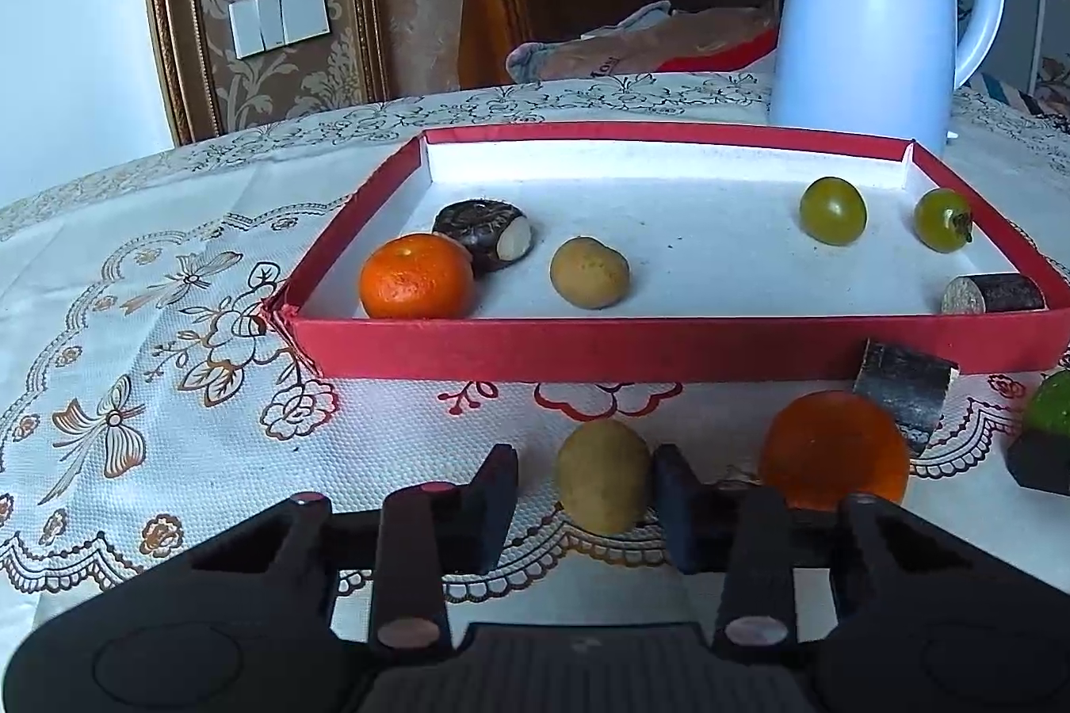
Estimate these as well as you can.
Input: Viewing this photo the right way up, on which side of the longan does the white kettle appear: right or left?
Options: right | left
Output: right
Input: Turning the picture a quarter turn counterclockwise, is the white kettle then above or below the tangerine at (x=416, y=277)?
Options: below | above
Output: above
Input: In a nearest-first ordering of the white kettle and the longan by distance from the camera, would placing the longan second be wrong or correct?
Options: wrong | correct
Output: wrong
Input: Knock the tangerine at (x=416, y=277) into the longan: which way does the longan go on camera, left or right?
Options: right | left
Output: right
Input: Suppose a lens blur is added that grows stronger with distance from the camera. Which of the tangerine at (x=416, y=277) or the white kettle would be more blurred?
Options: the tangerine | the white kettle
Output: the white kettle
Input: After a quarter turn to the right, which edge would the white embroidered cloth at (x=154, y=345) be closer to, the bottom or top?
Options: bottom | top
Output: top
